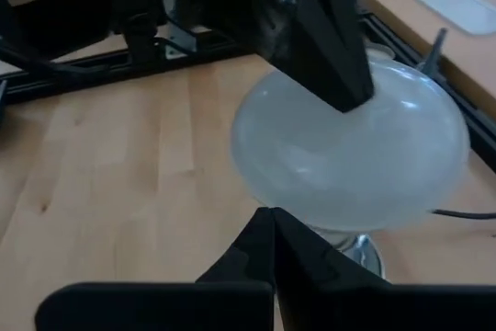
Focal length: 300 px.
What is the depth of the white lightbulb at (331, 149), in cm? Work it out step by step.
Actual size ≈ 9.1 cm
Endpoints: (235, 162), (467, 132)
Size in pixels = √((467 − 235)² + (162 − 132)²) = 234 px
Depth = focal length × actual size / size in pixels = 300 × 9.1 / 234 = 11.7 cm
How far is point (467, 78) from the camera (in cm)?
38.7
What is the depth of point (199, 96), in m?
0.434
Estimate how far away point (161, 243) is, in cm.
29.0
